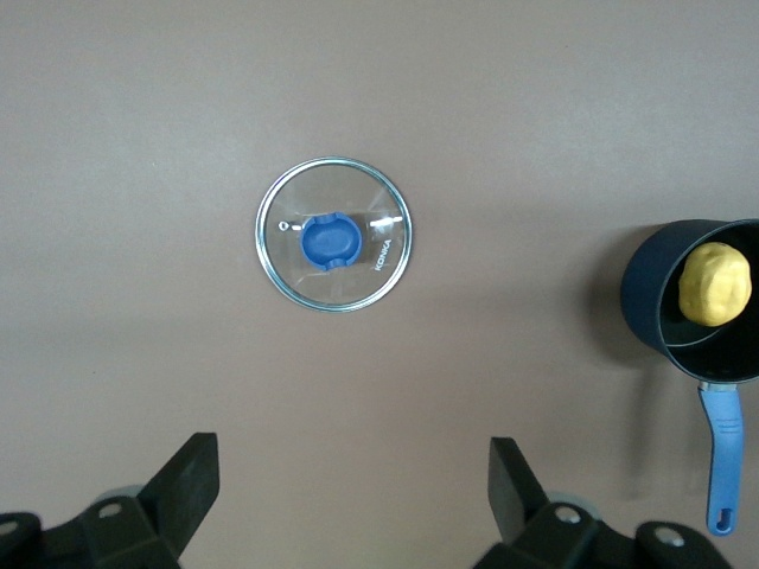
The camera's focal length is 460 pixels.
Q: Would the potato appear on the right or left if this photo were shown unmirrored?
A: Right
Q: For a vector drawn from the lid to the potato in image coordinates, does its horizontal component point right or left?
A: Right
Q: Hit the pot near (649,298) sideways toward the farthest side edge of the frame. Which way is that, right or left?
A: Left
